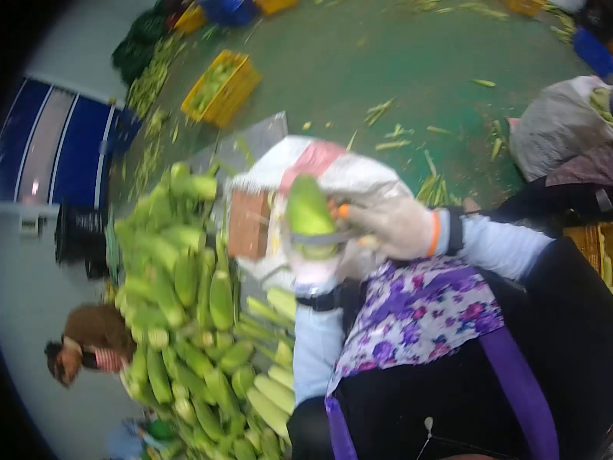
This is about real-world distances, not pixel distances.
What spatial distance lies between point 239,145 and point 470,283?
29.99 inches

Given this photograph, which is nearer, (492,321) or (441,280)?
(492,321)

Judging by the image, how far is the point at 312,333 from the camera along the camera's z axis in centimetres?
37.4

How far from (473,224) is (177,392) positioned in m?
1.005

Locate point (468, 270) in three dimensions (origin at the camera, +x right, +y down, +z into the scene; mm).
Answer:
(205, 51, 246)

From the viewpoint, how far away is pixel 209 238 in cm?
72.8

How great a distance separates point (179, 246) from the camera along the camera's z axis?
64.4 centimetres

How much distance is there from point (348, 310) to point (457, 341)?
0.248 metres

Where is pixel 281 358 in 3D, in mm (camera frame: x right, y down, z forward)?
(-85, 371, 618)

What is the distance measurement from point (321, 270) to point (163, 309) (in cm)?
58.8

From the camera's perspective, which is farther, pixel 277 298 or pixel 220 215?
pixel 220 215

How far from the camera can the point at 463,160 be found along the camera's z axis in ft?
4.245

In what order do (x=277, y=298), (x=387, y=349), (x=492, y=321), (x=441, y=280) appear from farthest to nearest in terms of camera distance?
1. (x=277, y=298)
2. (x=441, y=280)
3. (x=387, y=349)
4. (x=492, y=321)

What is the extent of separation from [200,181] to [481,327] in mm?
786

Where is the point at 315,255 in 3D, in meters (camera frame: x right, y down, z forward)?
(0.014, 0.042, 0.386)

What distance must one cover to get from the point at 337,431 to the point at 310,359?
18.3 cm

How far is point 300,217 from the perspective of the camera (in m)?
0.372

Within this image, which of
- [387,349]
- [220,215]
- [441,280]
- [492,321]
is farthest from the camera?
[220,215]

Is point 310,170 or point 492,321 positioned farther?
point 310,170

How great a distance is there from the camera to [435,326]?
0.202 m

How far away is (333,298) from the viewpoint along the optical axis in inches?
15.45

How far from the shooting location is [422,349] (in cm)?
19.7

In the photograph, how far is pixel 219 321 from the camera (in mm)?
684
